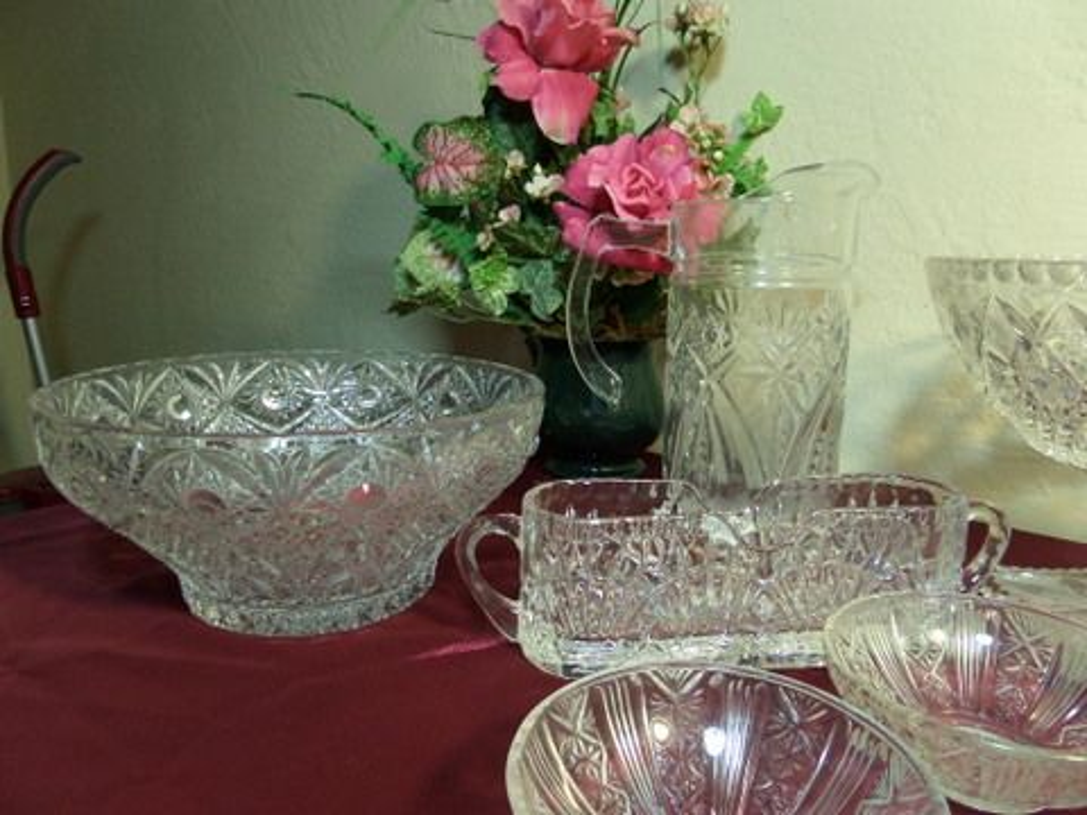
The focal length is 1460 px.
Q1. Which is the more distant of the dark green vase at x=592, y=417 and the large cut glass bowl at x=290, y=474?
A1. The dark green vase

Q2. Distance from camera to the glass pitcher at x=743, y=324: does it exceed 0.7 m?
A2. Yes

